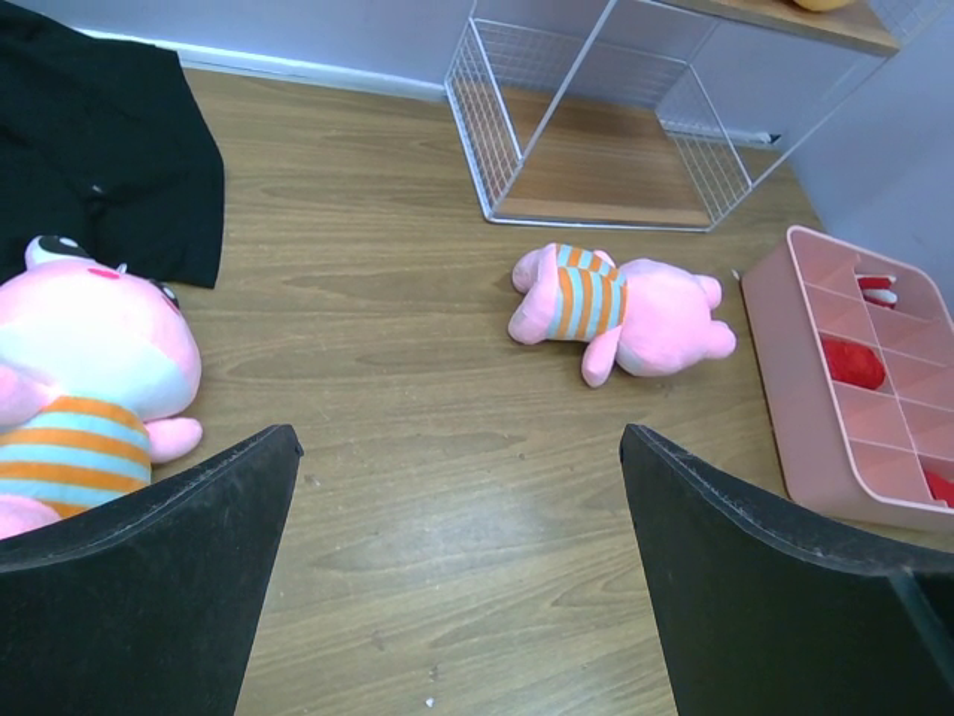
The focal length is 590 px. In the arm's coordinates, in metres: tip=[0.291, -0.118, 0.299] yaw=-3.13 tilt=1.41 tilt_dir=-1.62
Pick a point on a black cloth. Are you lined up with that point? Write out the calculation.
Black cloth: at (111, 160)
Going straight down, the gripper lands at: (315, 598)
Gap right in the picture ≈ -0.200 m
Gap up in the picture ≈ 0.304 m
Picture right, in the arm's axes = (cos(yaw), sin(yaw)) = (cos(-3.13), sin(-3.13)) = (-1.000, -0.012)
Picture up, in the arm's axes = (-sin(yaw), cos(yaw)) = (0.012, -1.000)
Move = gap right × picture right + gap up × picture up = -0.200 × (-1.000, -0.012) + 0.304 × (0.012, -1.000) = (0.204, -0.302) m
New position = tip + move = (0.291, -0.118) + (0.204, -0.302) = (0.495, -0.420) m
Length of the move = √(0.204² + (-0.302)²) = 0.364 m
Lined up (within 0.02 m)? 0.364 ≥ 0.02, so no
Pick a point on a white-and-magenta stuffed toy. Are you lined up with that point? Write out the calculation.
White-and-magenta stuffed toy: at (641, 312)
Going straight down, the gripper lands at: (315, 598)
Gap right in the picture ≈ 0.234 m
Gap up in the picture ≈ 0.232 m
Picture right, in the arm's axes = (cos(yaw), sin(yaw)) = (cos(-3.13), sin(-3.13)) = (-1.000, -0.012)
Picture up, in the arm's axes = (-sin(yaw), cos(yaw)) = (0.012, -1.000)
Move = gap right × picture right + gap up × picture up = 0.234 × (-1.000, -0.012) + 0.232 × (0.012, -1.000) = (-0.231, -0.235) m
New position = tip + move = (0.291, -0.118) + (-0.231, -0.235) = (0.060, -0.353) m
Length of the move = √((-0.231)² + (-0.235)²) = 0.330 m
Lined up (within 0.02 m)? 0.330 ≥ 0.02, so no
